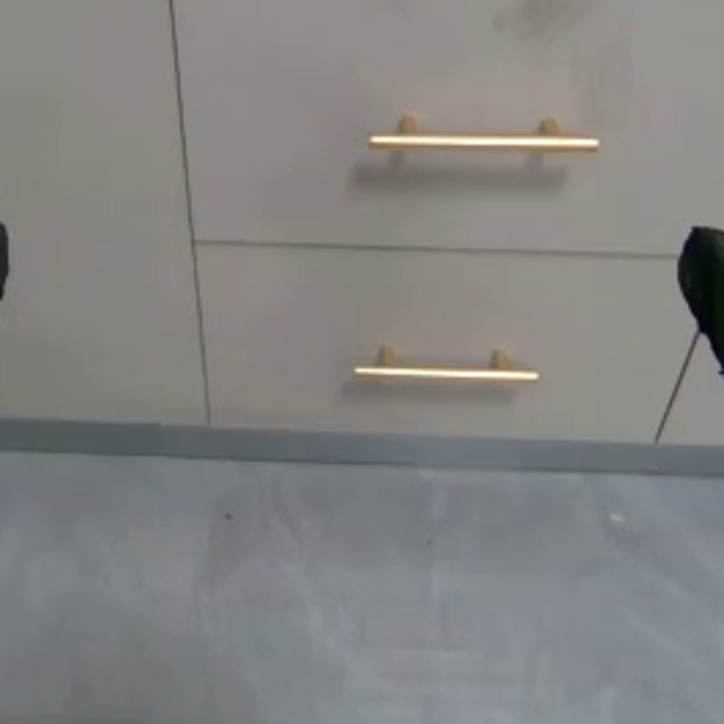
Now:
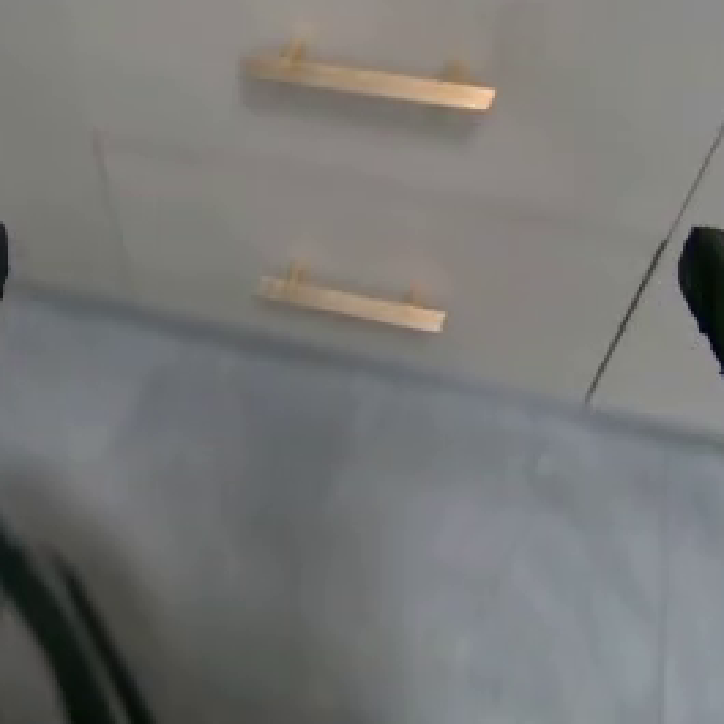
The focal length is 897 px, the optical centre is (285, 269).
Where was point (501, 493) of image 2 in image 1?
[606, 543]
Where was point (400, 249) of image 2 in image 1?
[488, 314]
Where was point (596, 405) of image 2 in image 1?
[663, 444]
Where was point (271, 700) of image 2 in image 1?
out of view
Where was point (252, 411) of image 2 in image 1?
[348, 512]
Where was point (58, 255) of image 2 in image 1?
[136, 386]
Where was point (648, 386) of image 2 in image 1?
[709, 416]
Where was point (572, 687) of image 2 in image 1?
out of view
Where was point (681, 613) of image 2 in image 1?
out of view
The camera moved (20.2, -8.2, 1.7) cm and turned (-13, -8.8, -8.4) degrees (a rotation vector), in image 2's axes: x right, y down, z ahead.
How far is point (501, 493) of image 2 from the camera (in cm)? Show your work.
In image 1: (606, 543)
Lens distortion: small
With the camera's turn undone = (606, 543) rotated by (13, 8.8, 8.4) degrees = (720, 396)
Shift in x = 720 - 501 = 219 px
Pixels from centre = 720 - 285 = 435 px
Depth = (focal length * move right - pixels from centre * move ahead) / shift = (897 * 20.2 - 435 * 1.7) / 219 = (18119.4 - 739.5) / 219 = 17379.9 / 219 = 79.4 cm
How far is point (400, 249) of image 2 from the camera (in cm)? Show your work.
In image 1: (488, 314)
Lens distortion: small
With the camera's turn undone = (488, 314) rotated by (13, 8.8, 8.4) degrees = (648, 148)
Shift in x = 648 - 400 = 248 px
Pixels from centre = 648 - 285 = 363 px
Depth = (focal length * move right - pixels from centre * move ahead) / shift = (897 * 20.2 - 363 * 1.7) / 248 = (18119.4 - 617.1) / 248 = 17502.3 / 248 = 70.6 cm
